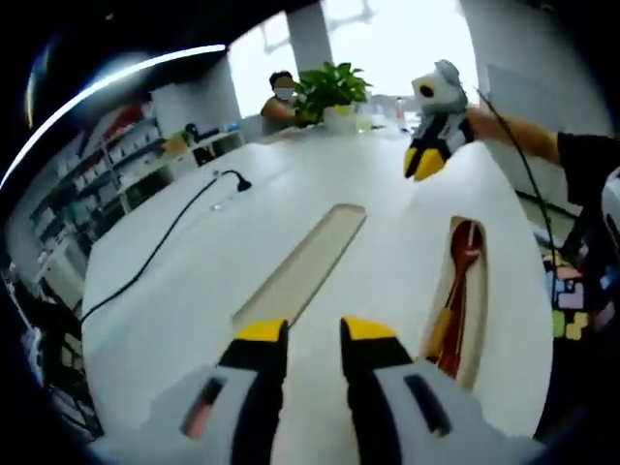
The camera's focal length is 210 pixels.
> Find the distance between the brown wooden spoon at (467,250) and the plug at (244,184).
Estimated: 45.3 centimeters.
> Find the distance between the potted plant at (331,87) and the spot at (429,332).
Estimated: 95.5 centimeters.
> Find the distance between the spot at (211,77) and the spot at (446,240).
Estimated: 519.1 centimeters.
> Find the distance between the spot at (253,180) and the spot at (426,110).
Estimated: 42.9 centimeters.
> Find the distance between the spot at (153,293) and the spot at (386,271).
Estimated: 32.8 centimeters.
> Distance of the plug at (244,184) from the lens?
Roughly 45.0 centimeters from the viewpoint.
